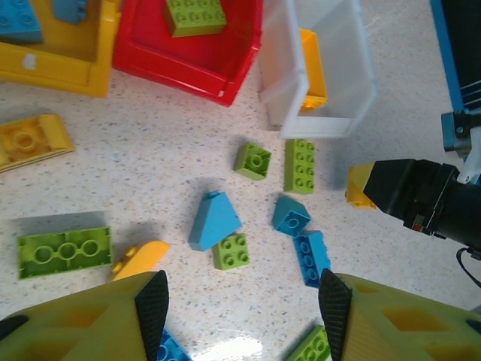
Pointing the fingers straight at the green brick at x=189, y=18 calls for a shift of 61 millimetres to the left and 86 millimetres up.
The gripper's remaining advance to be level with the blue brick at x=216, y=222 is 161 millimetres.
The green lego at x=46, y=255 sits 197 millimetres from the gripper's fingertips.
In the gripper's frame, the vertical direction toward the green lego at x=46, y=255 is down.
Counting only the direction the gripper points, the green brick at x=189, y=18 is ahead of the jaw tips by 287 millimetres.
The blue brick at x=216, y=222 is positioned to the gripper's left.
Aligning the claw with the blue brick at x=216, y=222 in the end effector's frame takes 27 millimetres to the left and 88 millimetres down.
